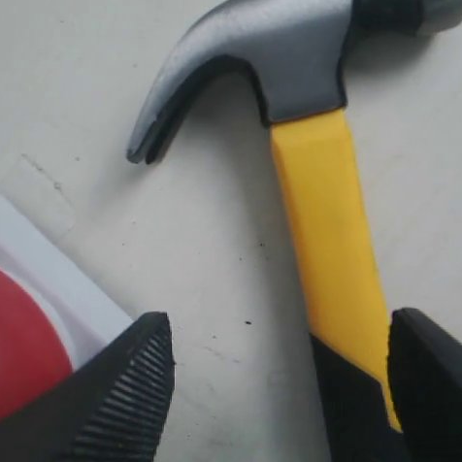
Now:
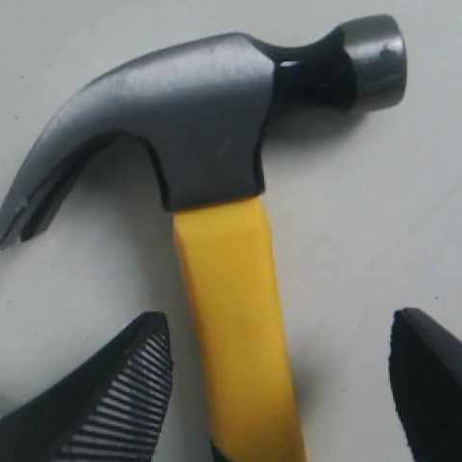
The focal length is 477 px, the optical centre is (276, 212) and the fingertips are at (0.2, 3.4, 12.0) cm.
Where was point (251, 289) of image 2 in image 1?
[340, 191]
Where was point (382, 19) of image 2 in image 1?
out of view
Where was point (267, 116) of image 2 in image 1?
[347, 35]
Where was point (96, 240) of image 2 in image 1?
[205, 166]
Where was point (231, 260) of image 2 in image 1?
[321, 165]
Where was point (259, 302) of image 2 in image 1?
[347, 203]
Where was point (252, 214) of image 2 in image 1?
[337, 125]
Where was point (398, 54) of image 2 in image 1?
out of view
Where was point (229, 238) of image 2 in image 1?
[319, 145]
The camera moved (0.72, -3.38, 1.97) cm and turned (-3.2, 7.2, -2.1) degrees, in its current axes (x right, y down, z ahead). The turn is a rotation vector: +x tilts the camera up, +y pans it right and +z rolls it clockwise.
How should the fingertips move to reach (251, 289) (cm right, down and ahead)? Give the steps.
Same point in image 1: (340, 191)
Lens distortion: small
With the camera's turn undone = (340, 191) rotated by (3.2, -7.2, 2.1) degrees = (281, 166)
Shift in y = 166 - 289 = -123 px
Pixels from centre = 166 - 212 = -46 px
Depth = (focal length * move down - pixels from centre * move ahead) / shift = (477 * (-3.38) - (-46) * 1.97) / (-123) = (-1612.26 - (-90.62)) / (-123) = -1521.64 / (-123) = 12.4 cm
Right of the camera = (x - centre x) * depth / focal length = (251 - 276) * 12.4 / 477 = -0.6 cm
Down from the camera = (y - centre y) * depth / focal length = (289 - 212) * 12.4 / 477 = 2.0 cm
From the fingertips = (right, down, depth) - fingertips = (-0.6, 2.0, 12.4) - (0.2, 3.4, 12.0) = (-0.8, -1.4, 0.4) cm
Between the fingers? maybe
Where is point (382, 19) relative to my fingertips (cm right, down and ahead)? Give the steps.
Same point in image 1: out of view, so can't triangulate
Estimated depth: about 11.5 cm
Right of the camera = (x - centre x) * depth / focal length = (382 - 276) * 11.5 / 477 = 2.6 cm
Down from the camera = (y - centre y) * depth / focal length = (19 - 212) * 11.5 / 477 = -4.7 cm
From the fingertips = (right, down, depth) - fingertips = (2.6, -4.7, 11.5) - (0.2, 3.4, 12.0) = (2.4, -8.1, -0.5) cm
Between the fingers? no
